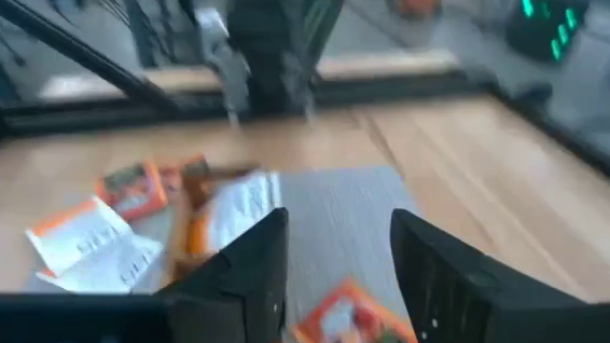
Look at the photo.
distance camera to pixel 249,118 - 491 millimetres
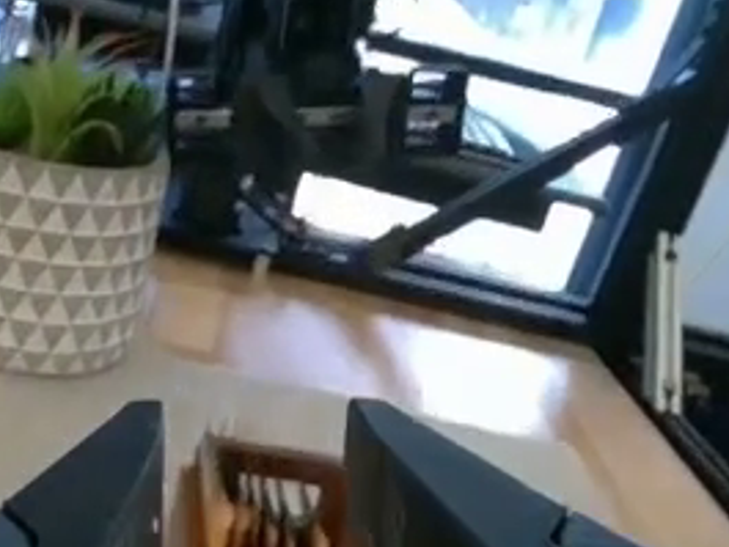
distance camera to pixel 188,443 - 470 millimetres
